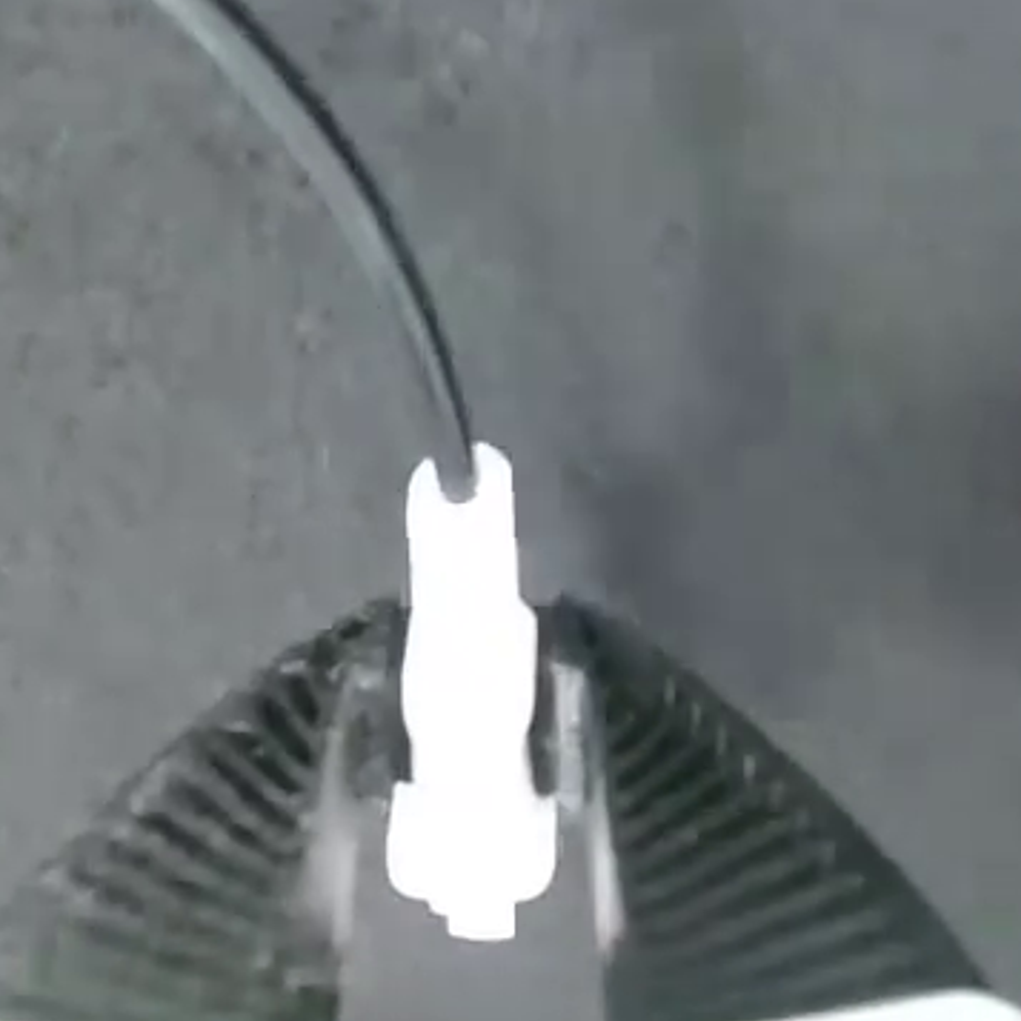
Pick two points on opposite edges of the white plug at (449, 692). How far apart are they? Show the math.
Real size ≈ 1.2 cm
Edge pixels: (401, 692), (533, 692)
Size in pixels = 533 - 401 = 132 px
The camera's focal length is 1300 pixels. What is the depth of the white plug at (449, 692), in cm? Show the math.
Distance = focal length × real size / size in pixels = 1300 × 1.2 / 132 = 11.8 cm
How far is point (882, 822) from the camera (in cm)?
15.5
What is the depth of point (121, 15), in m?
0.108
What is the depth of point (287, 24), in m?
0.105
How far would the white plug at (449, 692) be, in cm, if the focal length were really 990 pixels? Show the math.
Distance = focal length × real size / size in pixels = 990 × 1.2 / 132 = 9.0 cm
